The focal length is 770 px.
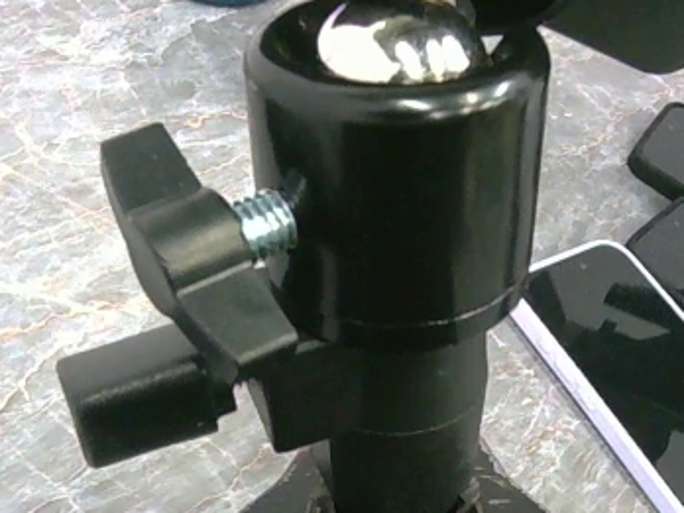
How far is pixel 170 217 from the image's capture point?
0.071 meters

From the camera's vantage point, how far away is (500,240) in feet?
0.238

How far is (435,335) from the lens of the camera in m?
0.074

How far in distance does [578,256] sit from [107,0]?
25.9 centimetres

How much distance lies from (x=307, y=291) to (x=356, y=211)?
0.011 metres

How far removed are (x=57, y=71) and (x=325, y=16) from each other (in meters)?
0.321

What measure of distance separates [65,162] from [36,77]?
0.169 ft

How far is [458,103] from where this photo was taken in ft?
0.211

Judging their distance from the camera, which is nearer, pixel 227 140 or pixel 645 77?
pixel 227 140

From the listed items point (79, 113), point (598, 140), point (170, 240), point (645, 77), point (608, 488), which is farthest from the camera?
point (645, 77)

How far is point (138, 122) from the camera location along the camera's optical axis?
35.2 cm

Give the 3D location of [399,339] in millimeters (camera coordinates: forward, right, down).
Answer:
(73, 6, 8)

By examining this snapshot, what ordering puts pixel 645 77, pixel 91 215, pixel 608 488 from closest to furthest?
1. pixel 608 488
2. pixel 91 215
3. pixel 645 77

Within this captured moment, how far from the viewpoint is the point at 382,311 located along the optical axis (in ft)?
0.236

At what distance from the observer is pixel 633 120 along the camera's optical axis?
17.76 inches

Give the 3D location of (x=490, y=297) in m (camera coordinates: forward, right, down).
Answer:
(0.075, 0.015, 0.004)

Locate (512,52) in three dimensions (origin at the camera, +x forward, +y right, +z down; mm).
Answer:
(71, 15, -18)

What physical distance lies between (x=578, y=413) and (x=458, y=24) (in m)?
0.264

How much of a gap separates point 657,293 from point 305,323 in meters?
0.307

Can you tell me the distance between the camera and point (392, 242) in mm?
69

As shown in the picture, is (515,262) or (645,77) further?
(645,77)

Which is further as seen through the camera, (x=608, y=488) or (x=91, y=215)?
(x=91, y=215)

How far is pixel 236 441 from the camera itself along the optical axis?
0.264 meters
